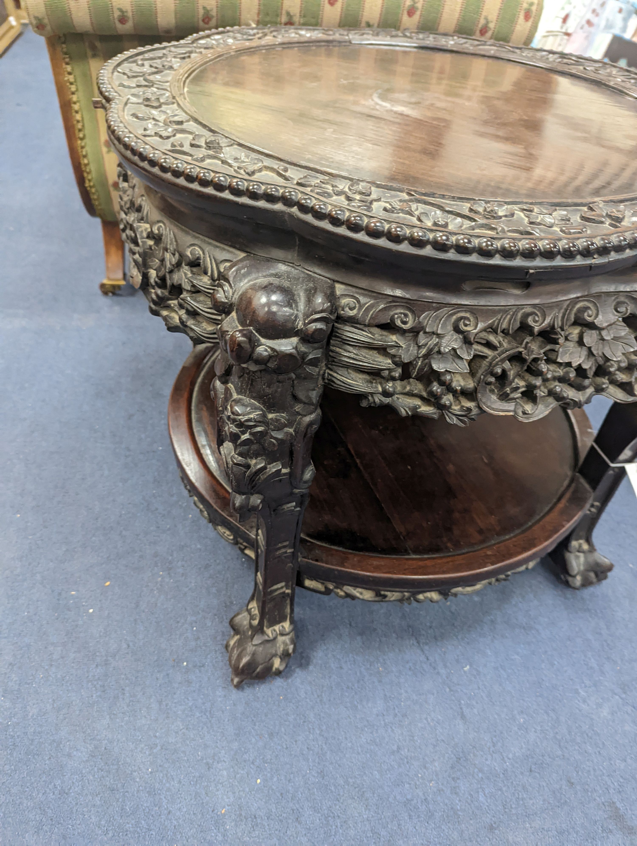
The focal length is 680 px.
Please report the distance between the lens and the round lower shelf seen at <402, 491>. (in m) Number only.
0.831

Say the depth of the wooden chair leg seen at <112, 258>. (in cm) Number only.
129.9

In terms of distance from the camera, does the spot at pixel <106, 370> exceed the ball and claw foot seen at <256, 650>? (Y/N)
Y

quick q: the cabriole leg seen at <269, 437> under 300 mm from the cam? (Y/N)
N

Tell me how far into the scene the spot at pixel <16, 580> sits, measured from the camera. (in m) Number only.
0.859

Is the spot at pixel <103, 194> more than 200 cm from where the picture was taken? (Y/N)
N

